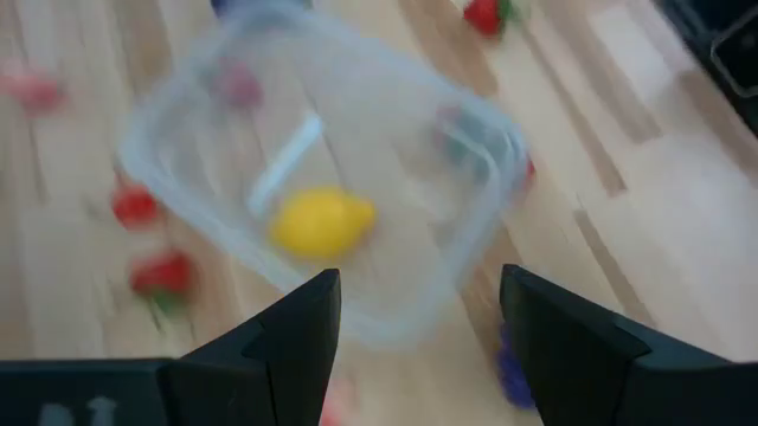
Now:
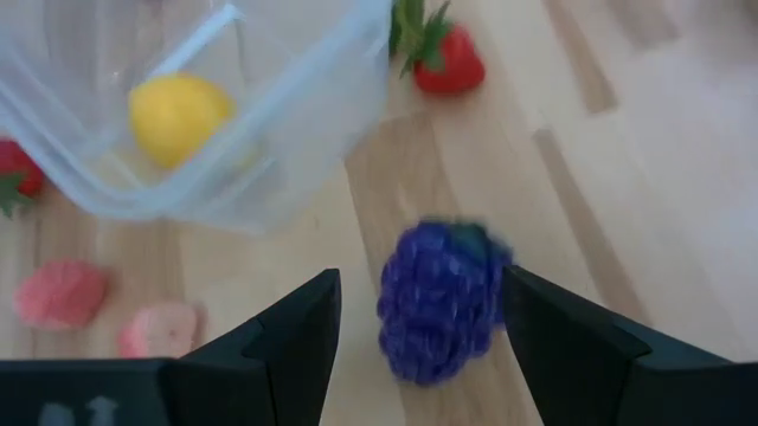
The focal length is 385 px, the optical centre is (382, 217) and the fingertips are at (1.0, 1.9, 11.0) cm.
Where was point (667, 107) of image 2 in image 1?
[662, 189]
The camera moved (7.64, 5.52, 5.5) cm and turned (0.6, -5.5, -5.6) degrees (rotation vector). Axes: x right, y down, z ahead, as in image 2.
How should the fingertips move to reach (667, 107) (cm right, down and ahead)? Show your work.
Match in image 1: (662, 189)
Lens distortion: small
Without the rotation = (662, 189) rotated by (-0.6, 5.5, 5.6) degrees = (724, 223)
Parallax in y = 223 - 107 = 116 px
Pixels from centre = 223 - 217 = 6 px
Depth = (focal length * move down - pixels from centre * move ahead) / parallax = (385 * 5.52 - 6 * 5.5) / 116 = (2125.2 - 33) / 116 = 2092.2 / 116 = 18.0 cm
Right of the camera ~ 13.5 cm
Down from the camera ~ -5.3 cm
From the fingertips = (right, down, depth) - fingertips = (13.5, -5.3, 18.0) - (1.0, 1.9, 11.0) = (12.5, -7.2, 7.0) cm
Between the fingers? no
